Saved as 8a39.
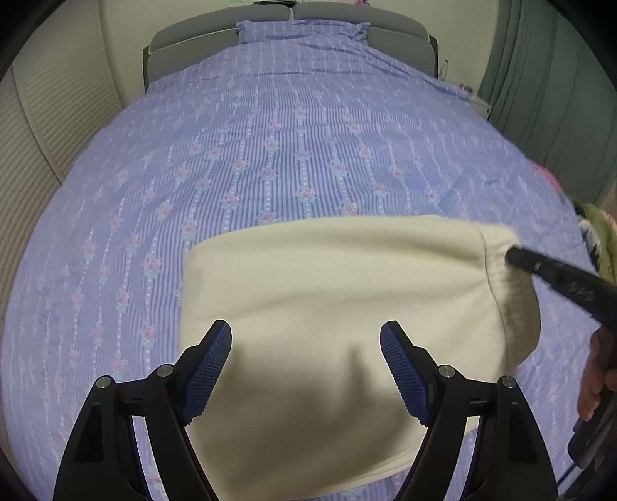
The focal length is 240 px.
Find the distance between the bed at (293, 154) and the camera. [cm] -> I'd estimate 36 cm.
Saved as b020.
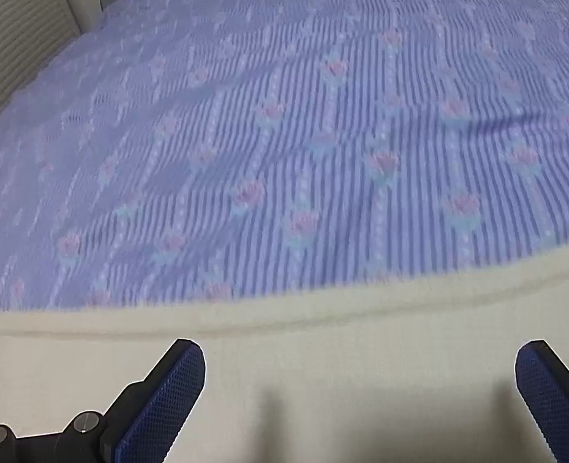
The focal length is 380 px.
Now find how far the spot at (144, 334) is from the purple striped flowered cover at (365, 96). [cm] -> Around 25 cm, point to point.
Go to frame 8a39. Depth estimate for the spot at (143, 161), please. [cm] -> It's about 37 cm away.
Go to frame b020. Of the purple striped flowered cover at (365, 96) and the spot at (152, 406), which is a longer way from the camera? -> The purple striped flowered cover at (365, 96) is farther.
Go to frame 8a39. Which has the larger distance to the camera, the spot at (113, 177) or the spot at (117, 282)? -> The spot at (113, 177), by depth.
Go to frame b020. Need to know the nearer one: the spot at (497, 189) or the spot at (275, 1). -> The spot at (497, 189), I think.
